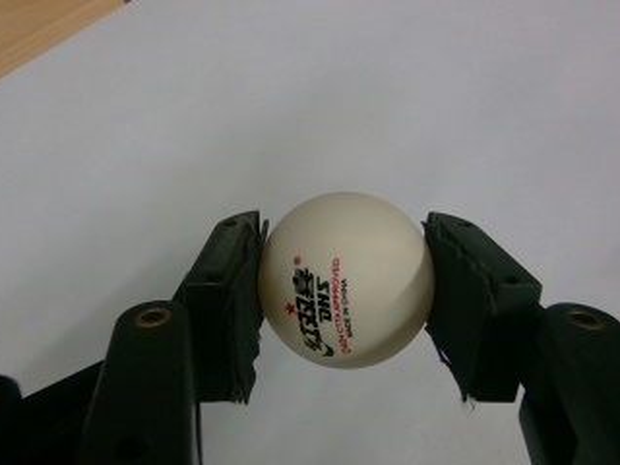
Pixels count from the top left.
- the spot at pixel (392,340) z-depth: 8.5 cm
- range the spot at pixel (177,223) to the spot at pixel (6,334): 8.8 cm
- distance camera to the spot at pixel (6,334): 18.3 cm
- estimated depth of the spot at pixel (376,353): 8.6 cm
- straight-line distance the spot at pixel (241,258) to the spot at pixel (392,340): 3.5 cm
